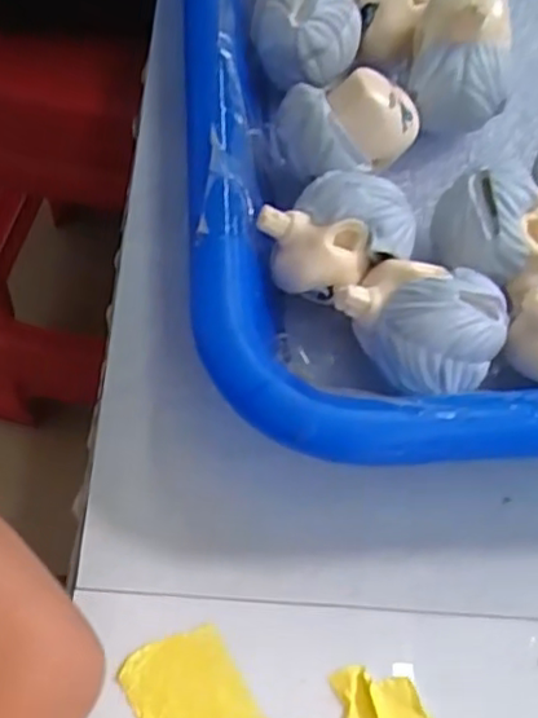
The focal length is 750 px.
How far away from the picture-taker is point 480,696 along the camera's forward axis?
132 millimetres

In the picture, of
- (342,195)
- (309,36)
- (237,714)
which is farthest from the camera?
(309,36)

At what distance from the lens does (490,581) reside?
0.141 meters

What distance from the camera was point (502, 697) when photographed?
0.433 feet

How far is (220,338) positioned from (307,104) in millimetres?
54

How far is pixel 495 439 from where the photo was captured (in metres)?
0.127

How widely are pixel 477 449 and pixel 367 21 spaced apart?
0.106 meters

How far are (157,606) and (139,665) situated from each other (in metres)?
0.011

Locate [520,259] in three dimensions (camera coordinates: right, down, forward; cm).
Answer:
(4.7, -1.8, 14.9)

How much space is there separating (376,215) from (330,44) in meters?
0.051

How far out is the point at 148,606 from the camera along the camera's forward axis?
135 millimetres

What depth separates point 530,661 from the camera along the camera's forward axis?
0.443 feet

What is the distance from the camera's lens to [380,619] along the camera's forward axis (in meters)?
0.137

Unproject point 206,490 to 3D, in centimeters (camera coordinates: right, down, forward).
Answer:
(-1.2, 2.5, 13.7)

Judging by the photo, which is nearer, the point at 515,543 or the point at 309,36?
the point at 515,543

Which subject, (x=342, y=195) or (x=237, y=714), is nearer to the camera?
(x=237, y=714)

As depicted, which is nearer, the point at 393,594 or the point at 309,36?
the point at 393,594

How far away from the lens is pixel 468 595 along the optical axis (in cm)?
13.9

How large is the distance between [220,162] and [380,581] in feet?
0.279

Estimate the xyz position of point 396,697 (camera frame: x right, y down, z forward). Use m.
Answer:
(0.023, 0.061, 0.129)

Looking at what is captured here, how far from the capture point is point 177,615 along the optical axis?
135 millimetres

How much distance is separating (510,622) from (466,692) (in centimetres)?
1.6

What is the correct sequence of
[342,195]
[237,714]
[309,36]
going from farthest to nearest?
1. [309,36]
2. [342,195]
3. [237,714]
